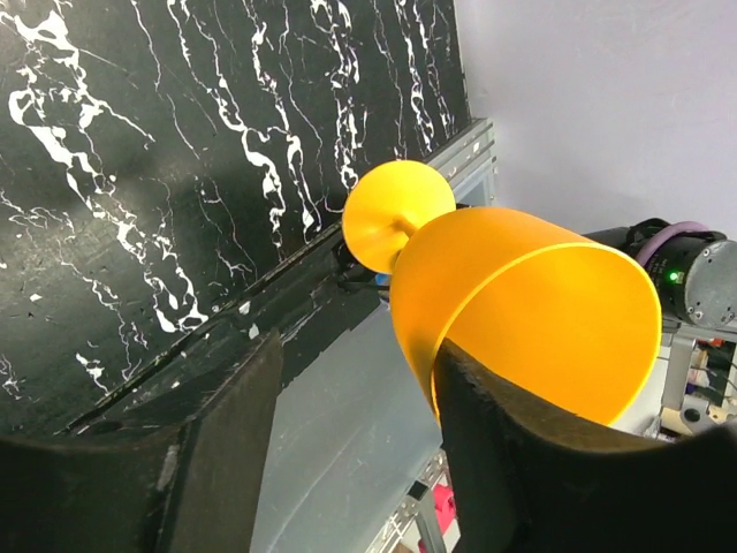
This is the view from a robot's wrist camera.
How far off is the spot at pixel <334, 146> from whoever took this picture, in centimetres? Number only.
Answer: 48.8
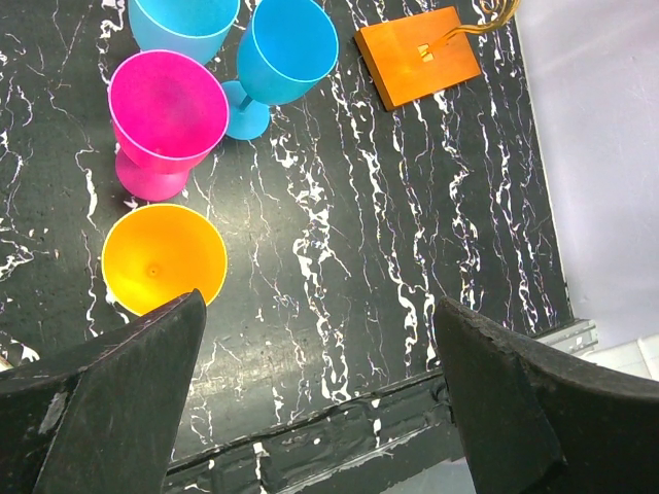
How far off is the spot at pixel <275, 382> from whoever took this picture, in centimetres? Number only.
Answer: 47.8
